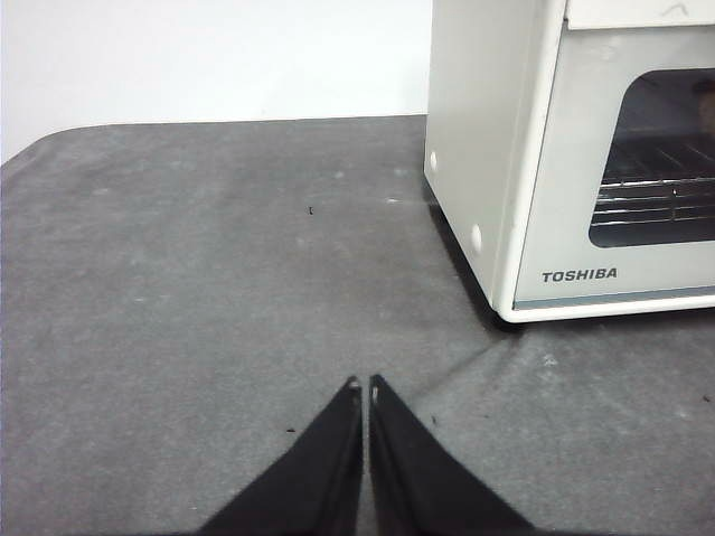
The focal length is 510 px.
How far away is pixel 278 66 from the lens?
0.651m

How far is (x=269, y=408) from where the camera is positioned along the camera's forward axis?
27.0 centimetres

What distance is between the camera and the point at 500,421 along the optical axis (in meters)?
0.260

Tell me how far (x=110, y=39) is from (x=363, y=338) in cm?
54.0

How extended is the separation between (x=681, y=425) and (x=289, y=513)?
10.17 inches

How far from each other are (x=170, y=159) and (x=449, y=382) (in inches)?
17.20

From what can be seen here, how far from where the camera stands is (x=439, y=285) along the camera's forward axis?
0.361 m

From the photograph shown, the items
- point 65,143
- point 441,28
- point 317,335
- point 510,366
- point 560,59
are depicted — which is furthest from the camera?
point 65,143

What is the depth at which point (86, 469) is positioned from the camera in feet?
0.796

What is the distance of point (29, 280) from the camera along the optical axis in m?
0.378

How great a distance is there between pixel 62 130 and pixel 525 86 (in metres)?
0.658

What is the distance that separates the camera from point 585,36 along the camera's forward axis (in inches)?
8.00

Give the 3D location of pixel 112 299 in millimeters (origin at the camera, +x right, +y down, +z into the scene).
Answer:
(-169, 22, 356)

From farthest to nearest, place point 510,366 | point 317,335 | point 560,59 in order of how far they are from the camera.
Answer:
point 317,335 > point 510,366 > point 560,59

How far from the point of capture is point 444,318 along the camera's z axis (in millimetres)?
330

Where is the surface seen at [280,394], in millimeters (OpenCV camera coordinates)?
(-42, 69, 278)

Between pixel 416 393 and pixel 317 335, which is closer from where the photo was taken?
pixel 416 393

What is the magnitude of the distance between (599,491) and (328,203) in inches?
12.89

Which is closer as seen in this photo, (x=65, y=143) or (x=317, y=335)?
(x=317, y=335)

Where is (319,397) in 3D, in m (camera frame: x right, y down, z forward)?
(-0.021, 0.070, 0.276)

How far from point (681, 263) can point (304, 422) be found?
221mm

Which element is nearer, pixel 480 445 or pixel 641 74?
pixel 641 74

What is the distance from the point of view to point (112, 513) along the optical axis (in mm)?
224
